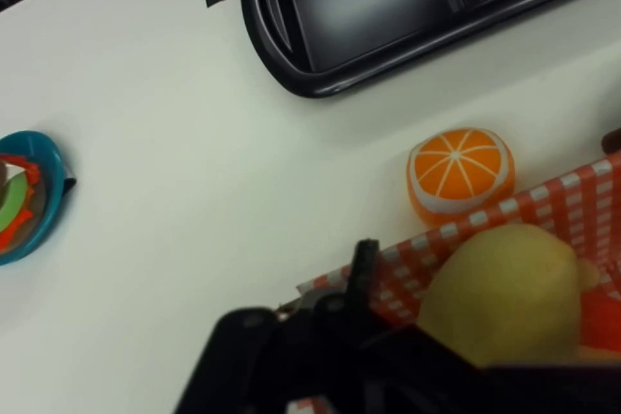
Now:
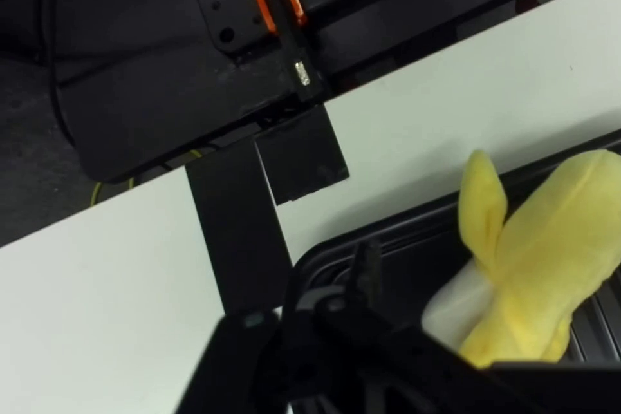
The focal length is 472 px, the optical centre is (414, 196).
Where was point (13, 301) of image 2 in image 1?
[48, 20]
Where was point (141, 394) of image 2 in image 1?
[134, 67]
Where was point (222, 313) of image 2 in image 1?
[203, 2]
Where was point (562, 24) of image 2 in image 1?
out of view
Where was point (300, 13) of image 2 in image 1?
out of view
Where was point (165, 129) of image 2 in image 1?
out of view
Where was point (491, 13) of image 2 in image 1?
out of view
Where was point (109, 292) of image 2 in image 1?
[119, 3]
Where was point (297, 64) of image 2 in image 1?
out of view
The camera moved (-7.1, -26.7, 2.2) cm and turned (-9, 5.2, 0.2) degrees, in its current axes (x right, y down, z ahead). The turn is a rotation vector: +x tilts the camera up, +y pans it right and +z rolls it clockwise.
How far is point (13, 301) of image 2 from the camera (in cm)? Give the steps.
Same point in image 1: (48, 20)
Lens distortion: small
Without the rotation = (48, 20) rotated by (9, -5.2, -0.2) degrees = (-61, -89)
Disparity in y = -89 - 301 = -390 px
Pixels from centre = -89 - 196 = -285 px
Depth = (focal length * move down - pixels from centre * move ahead) / disparity = (472 * (-26.7) - (-285) * 2.2) / (-390) = (-12602.4 - (-627)) / (-390) = -11975.4 / (-390) = 30.7 cm
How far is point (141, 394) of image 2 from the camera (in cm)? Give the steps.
Same point in image 1: (134, 67)
Lens distortion: small
Without the rotation = (134, 67) rotated by (9, -5.2, -0.2) degrees = (52, -27)
Disparity in y = -27 - 394 = -421 px
Pixels from centre = -27 - 196 = -223 px
Depth = (focal length * move down - pixels from centre * move ahead) / disparity = (472 * (-26.7) - (-223) * 2.2) / (-421) = (-12602.4 - (-490.6)) / (-421) = -12111.8 / (-421) = 28.8 cm
